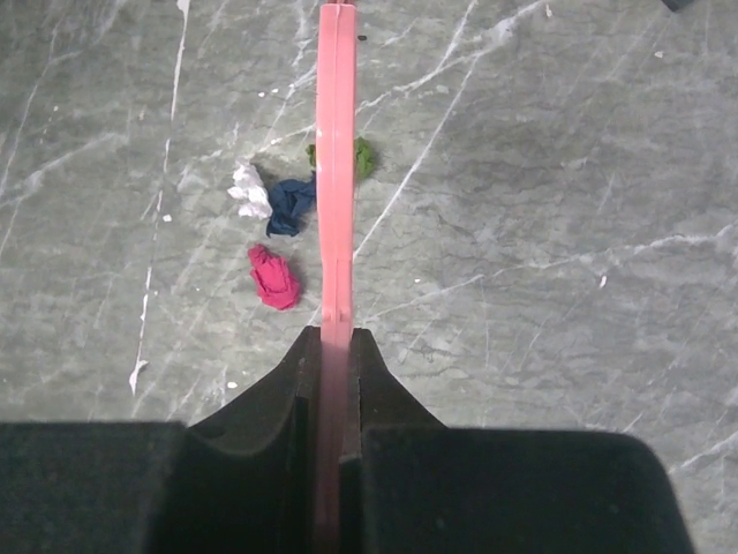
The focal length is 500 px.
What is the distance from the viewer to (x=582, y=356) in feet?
1.187

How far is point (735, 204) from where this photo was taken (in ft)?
1.100

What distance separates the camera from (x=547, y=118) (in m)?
0.344

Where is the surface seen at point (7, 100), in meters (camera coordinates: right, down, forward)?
(-0.296, -0.144, 0.398)

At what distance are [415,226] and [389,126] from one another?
0.244 ft

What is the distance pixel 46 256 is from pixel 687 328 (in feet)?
1.638

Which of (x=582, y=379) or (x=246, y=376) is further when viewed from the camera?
(x=246, y=376)

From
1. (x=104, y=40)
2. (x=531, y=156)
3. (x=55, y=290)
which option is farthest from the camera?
(x=55, y=290)

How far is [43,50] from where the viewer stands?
15.29 inches

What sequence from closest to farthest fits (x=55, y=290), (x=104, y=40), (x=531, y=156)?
(x=531, y=156), (x=104, y=40), (x=55, y=290)

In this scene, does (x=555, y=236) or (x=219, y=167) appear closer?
(x=555, y=236)

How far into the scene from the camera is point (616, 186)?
0.344 meters

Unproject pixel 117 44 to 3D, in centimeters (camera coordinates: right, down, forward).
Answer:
(-19.5, -18.0, 37.9)

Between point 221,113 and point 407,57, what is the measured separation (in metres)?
0.144

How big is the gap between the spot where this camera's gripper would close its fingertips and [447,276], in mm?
229

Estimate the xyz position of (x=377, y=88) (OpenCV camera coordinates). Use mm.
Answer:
(6, -135, 357)

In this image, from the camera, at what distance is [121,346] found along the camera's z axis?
41.3cm

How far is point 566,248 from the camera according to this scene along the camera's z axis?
1.160 ft

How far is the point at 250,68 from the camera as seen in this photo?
0.368 meters

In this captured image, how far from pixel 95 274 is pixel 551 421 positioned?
1.245ft

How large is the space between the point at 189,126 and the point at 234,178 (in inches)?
2.11

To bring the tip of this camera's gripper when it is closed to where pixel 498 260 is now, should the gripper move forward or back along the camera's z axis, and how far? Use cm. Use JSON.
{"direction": "forward", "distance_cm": 21.2}

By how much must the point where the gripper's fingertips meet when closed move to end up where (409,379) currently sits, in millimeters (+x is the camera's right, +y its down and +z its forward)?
(40, 59, 233)

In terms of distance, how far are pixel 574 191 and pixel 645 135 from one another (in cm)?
5.7

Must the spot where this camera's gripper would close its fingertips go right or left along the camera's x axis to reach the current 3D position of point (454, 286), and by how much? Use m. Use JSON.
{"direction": "right", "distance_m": 0.072}

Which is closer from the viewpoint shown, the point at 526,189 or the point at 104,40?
the point at 526,189

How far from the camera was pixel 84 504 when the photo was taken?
0.031 metres
